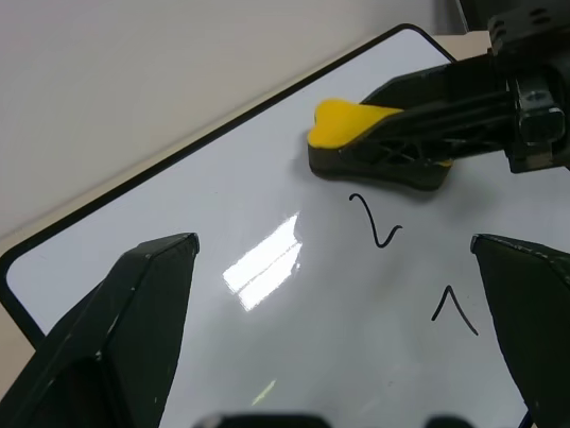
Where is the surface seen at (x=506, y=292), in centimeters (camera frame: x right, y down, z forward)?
(4.8, 1.7, 8.9)

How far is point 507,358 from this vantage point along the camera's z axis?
0.286ft

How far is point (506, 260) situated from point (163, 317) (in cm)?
7.3

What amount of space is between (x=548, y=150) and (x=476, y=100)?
0.03 meters

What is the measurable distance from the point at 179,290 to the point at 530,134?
0.440 ft

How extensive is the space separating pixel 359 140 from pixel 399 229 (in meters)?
0.07

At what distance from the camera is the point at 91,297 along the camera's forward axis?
69mm

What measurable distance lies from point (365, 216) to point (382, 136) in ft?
0.22

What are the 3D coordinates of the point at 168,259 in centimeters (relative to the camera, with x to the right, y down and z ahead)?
(-2.3, 0.9, 8.2)

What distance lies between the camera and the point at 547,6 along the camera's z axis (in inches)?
6.17

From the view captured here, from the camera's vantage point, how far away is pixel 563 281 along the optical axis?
0.232 feet

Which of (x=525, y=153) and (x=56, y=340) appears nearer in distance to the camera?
(x=56, y=340)

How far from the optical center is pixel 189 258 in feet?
0.32

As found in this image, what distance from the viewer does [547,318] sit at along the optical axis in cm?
7.4

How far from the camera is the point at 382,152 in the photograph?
0.584ft

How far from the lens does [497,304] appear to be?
93 millimetres

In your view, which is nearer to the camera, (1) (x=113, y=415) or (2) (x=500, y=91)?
(1) (x=113, y=415)

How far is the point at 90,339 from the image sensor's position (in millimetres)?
62

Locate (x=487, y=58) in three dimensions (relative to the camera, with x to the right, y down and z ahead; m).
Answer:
(0.082, -0.063, 0.165)

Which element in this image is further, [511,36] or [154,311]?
[511,36]
